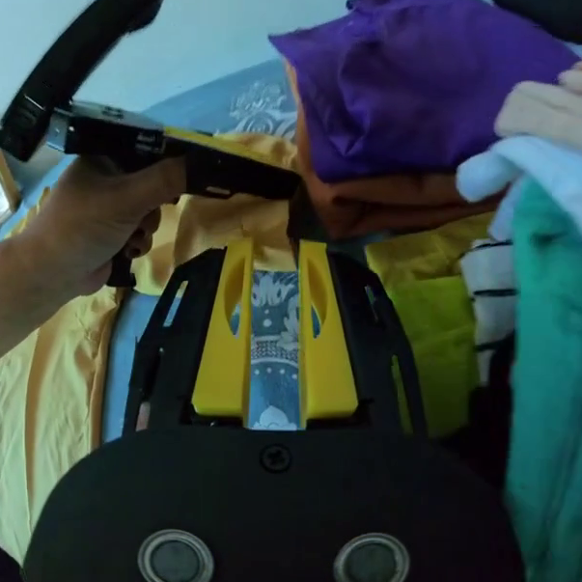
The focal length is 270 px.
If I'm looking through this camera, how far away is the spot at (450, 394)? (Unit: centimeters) Around 10.4 cm
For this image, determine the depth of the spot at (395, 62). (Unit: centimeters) Around 14.3 cm
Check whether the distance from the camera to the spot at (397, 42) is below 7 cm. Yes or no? No
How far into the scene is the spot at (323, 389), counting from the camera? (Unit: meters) Around 0.068 m
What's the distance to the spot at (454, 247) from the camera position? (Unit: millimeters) Around 160 mm
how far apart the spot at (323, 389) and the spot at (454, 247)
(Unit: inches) Around 5.7 in
